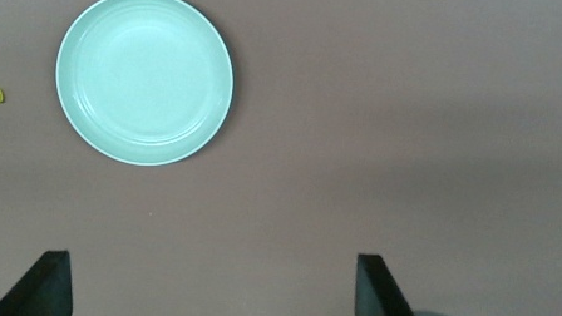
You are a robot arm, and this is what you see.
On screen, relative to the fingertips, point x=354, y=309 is lower.
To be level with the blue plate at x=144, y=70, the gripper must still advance 40.7 cm.
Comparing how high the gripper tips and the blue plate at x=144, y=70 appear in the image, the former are lower.
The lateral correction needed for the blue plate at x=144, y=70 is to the left.
